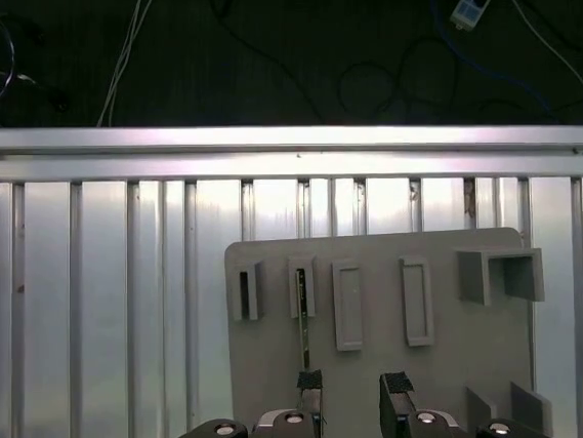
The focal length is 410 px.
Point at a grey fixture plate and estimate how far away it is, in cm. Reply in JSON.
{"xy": [474, 348], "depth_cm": 28.0}
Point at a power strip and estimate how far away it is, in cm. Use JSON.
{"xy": [467, 12], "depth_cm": 113.5}
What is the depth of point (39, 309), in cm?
27.7
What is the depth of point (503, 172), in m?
0.293
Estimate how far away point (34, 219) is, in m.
0.279
